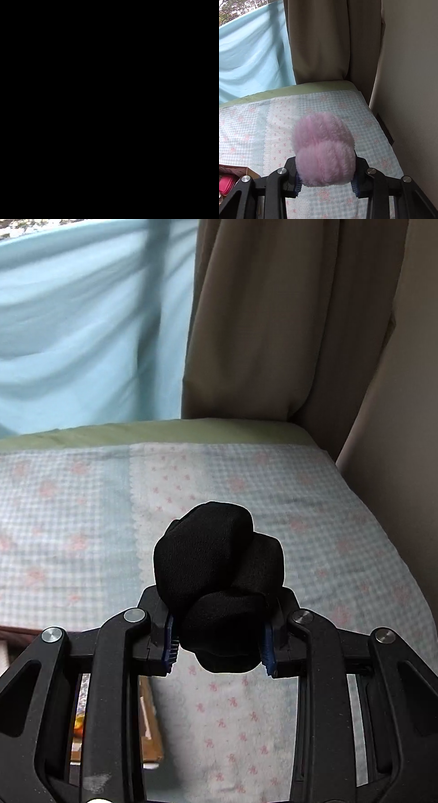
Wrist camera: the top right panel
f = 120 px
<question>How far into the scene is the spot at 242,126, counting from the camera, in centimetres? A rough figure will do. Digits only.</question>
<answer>56</answer>
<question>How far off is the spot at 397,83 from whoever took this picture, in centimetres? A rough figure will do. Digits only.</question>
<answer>58</answer>
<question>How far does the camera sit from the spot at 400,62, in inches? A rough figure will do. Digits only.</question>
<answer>20</answer>
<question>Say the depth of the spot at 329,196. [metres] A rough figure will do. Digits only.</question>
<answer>0.34</answer>
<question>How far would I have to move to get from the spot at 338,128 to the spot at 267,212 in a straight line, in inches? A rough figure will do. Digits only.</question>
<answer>3</answer>
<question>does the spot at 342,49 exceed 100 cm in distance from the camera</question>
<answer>no</answer>
